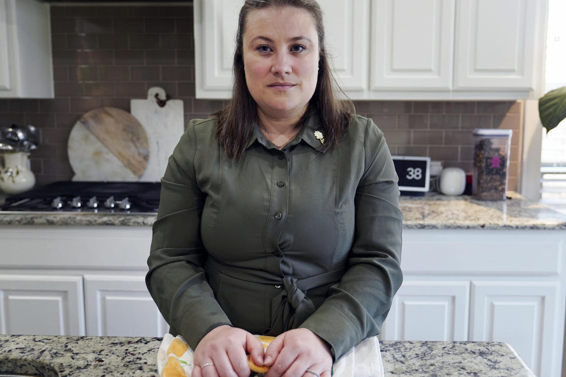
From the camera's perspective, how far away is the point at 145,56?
274cm

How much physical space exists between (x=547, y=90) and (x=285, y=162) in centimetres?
203

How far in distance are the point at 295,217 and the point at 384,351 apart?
305 mm

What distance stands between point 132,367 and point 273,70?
1.97 ft

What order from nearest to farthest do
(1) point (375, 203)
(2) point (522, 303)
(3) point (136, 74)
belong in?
(1) point (375, 203) → (2) point (522, 303) → (3) point (136, 74)

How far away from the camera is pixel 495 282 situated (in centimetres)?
215

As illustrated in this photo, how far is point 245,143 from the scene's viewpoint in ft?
3.72

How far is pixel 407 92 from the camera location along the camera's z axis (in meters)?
2.41

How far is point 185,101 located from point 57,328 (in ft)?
3.99

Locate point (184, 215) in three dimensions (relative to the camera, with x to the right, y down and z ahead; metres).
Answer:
(-0.21, 0.06, 1.14)

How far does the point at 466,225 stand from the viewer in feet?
6.86

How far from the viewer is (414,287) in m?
2.16

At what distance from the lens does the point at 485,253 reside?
213 cm

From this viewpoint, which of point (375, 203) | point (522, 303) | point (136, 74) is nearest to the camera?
point (375, 203)

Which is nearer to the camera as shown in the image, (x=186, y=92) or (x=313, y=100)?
(x=313, y=100)

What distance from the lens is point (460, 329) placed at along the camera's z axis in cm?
219

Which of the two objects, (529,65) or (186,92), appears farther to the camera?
(186,92)

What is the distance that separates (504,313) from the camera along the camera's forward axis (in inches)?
85.1

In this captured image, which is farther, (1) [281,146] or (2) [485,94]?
(2) [485,94]

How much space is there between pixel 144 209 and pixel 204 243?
1186 mm

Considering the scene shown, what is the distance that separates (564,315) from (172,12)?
225cm

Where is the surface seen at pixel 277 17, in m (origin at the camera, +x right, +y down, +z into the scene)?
(-0.01, -0.34, 1.08)

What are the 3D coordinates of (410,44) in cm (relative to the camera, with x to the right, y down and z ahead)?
(55, -62, 235)
